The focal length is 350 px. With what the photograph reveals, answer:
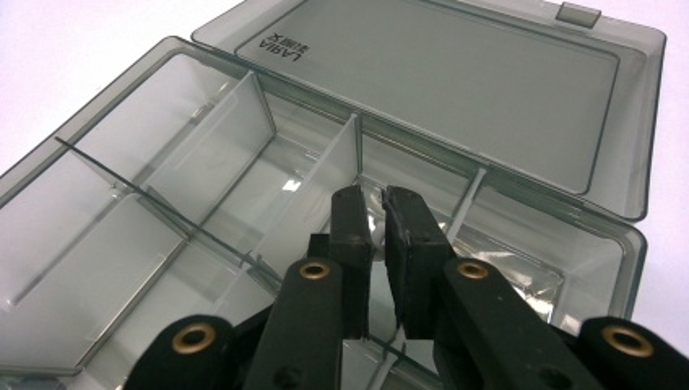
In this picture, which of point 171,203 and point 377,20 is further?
point 377,20

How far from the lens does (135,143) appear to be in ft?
0.529

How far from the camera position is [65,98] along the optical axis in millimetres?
202

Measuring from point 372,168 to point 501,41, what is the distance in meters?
0.108

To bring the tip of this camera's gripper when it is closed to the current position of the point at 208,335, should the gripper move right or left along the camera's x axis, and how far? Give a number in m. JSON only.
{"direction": "left", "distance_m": 0.030}

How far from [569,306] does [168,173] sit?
0.152 metres

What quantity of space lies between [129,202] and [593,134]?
0.193 metres

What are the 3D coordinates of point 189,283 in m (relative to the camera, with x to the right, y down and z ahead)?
(-0.063, 0.037, 0.144)

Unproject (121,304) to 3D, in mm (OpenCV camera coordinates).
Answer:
(-86, 43, 136)

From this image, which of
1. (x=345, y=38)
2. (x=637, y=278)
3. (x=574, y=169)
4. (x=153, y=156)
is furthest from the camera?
(x=345, y=38)

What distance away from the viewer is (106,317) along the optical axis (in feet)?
0.433

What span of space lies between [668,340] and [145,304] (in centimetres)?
19.6

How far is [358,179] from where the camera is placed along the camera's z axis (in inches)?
6.34

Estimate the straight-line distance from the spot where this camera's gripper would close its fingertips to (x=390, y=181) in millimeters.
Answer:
50

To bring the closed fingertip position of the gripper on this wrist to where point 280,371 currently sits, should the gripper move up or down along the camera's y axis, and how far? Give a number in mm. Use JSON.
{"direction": "down", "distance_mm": 16}

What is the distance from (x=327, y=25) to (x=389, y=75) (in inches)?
2.12

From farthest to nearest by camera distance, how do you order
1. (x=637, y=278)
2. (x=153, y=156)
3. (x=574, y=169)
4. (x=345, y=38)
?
(x=345, y=38) > (x=153, y=156) > (x=574, y=169) > (x=637, y=278)

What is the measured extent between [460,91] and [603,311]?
0.383ft

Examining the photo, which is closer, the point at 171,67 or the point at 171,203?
the point at 171,203

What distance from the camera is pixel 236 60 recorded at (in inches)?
5.88

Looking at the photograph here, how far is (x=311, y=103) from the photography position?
0.138m

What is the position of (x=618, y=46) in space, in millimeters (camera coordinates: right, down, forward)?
(144, -78, 184)

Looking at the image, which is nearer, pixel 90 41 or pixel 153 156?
pixel 153 156

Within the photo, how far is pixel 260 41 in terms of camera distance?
19.4 centimetres

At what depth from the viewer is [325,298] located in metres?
0.060

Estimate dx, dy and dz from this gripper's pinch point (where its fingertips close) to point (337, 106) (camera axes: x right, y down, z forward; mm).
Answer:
(-11, -40, 21)

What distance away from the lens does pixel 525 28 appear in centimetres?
19.7
